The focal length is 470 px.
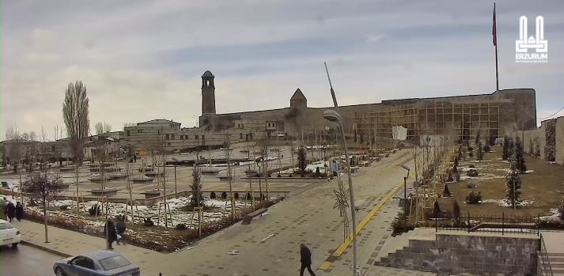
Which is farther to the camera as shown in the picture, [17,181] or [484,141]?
[484,141]

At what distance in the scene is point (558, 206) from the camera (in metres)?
14.4

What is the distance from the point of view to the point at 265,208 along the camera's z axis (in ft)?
58.0

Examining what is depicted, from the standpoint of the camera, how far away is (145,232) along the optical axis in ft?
46.0

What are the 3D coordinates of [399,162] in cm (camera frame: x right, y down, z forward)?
(919, 191, 3647)

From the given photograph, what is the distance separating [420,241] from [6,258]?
10.2m

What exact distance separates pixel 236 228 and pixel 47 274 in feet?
18.8

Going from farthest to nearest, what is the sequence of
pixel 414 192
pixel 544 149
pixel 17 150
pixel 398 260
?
pixel 17 150 > pixel 544 149 > pixel 414 192 > pixel 398 260

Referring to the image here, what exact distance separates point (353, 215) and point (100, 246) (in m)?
7.74

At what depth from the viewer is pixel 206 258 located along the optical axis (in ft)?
37.5

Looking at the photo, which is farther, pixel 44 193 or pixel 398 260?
pixel 44 193

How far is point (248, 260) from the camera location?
11180mm

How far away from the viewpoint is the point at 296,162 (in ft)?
132

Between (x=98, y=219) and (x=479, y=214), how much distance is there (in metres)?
12.6

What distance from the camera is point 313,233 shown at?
1370 centimetres

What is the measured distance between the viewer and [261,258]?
1134 cm

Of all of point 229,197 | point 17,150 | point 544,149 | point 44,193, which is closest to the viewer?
point 44,193

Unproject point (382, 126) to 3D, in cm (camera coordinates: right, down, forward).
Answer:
(1521, -180, 7081)

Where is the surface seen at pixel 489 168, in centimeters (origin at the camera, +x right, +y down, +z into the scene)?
(1195, 173, 2697)

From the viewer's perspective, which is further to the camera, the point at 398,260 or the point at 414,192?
the point at 414,192

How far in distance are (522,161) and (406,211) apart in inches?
483

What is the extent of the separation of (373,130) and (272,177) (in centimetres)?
3958

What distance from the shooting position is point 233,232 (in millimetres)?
14055
